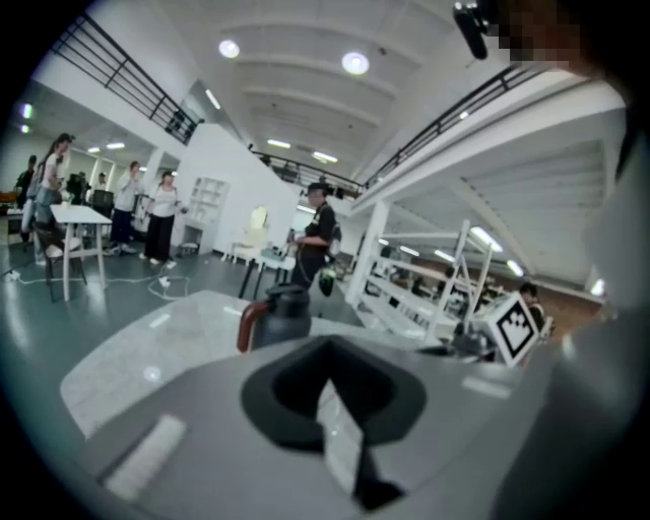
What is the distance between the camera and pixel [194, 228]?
298.6 cm
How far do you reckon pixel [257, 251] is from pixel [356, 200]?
362.3 cm
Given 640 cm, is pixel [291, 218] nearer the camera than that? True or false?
true
